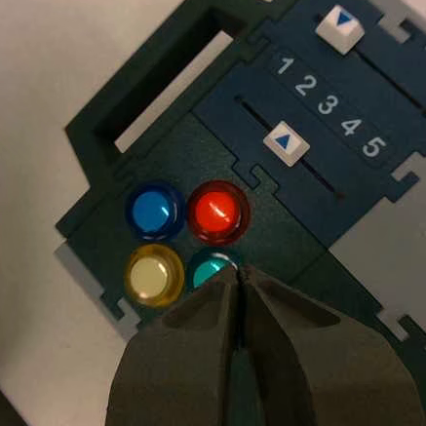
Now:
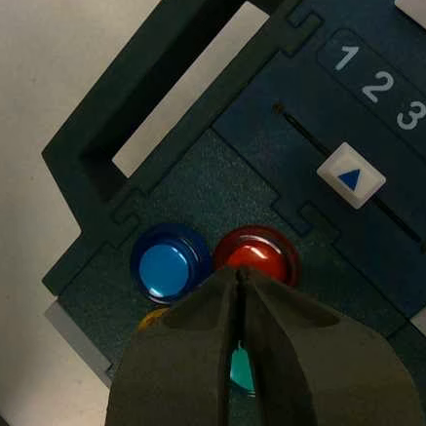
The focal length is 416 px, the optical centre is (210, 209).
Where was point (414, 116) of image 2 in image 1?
[330, 105]
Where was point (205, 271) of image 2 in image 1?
[181, 214]
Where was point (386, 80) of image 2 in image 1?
[311, 81]
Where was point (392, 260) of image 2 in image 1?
[315, 205]
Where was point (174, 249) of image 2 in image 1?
[159, 195]
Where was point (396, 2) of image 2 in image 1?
[316, 31]
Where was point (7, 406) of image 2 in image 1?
[3, 366]
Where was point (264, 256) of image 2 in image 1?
[225, 203]
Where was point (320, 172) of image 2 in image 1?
[265, 141]
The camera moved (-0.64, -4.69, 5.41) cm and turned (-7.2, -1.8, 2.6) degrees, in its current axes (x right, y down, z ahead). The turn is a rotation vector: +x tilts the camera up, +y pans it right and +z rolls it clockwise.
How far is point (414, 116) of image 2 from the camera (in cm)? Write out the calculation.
Same point in image 1: (330, 105)
Lens distortion: small
Corrected for the turn = (330, 105) rotated by (7.2, 1.8, -2.6) degrees = (343, 40)
Shift in y = 40 - 116 = -76 px
Pixels from centre = 40 - 209 = -169 px
Depth = (focal length * move down - pixels from centre * move ahead) / shift = (416 * (-4.69) - (-169) * 5.41) / (-76) = (-1951.04 - (-914.29)) / (-76) = -1036.75 / (-76) = 13.6 cm
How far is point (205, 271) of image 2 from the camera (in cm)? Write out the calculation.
Same point in image 1: (181, 214)
Lens distortion: small
Corrected for the turn = (181, 214) rotated by (7.2, 1.8, -2.6) degrees = (193, 163)
Shift in y = 163 - 271 = -108 px
Pixels from centre = 163 - 209 = -46 px
Depth = (focal length * move down - pixels from centre * move ahead) / shift = (416 * (-4.69) - (-46) * 5.41) / (-108) = (-1951.04 - (-248.86)) / (-108) = -1702.18 / (-108) = 15.8 cm
